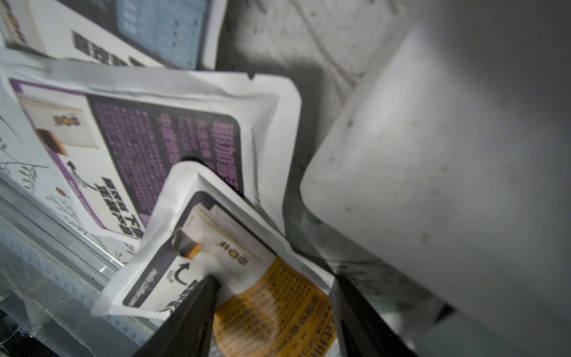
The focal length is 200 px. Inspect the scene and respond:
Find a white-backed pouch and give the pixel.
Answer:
(432, 155)

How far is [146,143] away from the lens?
0.248ft

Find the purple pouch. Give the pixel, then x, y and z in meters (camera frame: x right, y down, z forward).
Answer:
(155, 139), at (-0.045, -0.012, 0.074)

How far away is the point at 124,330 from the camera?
0.726 feet

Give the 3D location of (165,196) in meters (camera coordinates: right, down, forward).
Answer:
(-0.046, 0.008, 0.083)

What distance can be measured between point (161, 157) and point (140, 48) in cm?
3.5

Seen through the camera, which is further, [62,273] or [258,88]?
[62,273]

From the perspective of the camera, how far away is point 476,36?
47 millimetres

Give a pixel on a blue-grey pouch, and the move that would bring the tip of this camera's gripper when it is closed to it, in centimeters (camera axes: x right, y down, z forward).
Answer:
(160,28), offset (-3.3, -8.9, -3.9)

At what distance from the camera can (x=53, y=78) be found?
7.0cm

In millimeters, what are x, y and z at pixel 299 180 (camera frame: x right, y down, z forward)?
(9, 2, 77)

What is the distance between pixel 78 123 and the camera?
76 millimetres

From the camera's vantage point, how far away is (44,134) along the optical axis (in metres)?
0.08

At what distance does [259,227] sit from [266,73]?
55mm

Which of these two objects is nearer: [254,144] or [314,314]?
[254,144]

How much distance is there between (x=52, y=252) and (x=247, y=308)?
220 millimetres

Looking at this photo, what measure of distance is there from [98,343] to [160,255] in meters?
0.33

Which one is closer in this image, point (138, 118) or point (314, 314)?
point (138, 118)

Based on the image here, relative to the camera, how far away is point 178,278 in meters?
0.10

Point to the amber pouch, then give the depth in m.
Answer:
[293,308], 0.089 m

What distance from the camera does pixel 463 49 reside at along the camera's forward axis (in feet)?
0.16
